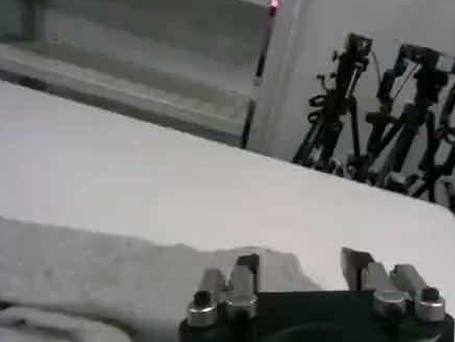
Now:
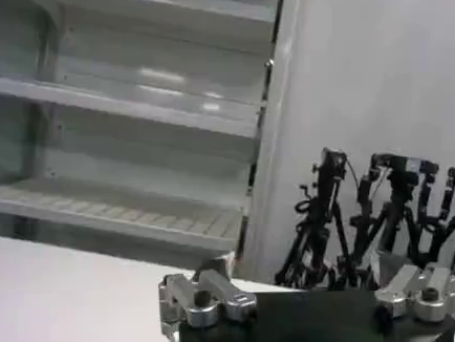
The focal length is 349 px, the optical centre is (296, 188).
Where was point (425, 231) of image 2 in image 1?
[444, 142]
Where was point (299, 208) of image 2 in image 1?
[314, 101]
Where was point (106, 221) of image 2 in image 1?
[109, 90]
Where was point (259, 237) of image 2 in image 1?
[269, 132]
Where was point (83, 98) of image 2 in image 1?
out of view
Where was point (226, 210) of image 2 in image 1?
[233, 95]
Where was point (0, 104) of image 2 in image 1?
out of view
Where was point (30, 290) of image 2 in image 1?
[15, 124]
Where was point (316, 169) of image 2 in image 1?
[336, 57]
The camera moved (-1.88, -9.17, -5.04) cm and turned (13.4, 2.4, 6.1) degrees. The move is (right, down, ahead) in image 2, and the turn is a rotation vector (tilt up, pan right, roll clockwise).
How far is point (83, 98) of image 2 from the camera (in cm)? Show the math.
In image 1: out of view, so can't triangulate
Depth ≈ 103.2 cm
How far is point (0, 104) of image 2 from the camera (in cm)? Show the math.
In image 1: out of view, so can't triangulate
Depth ≈ 121.0 cm
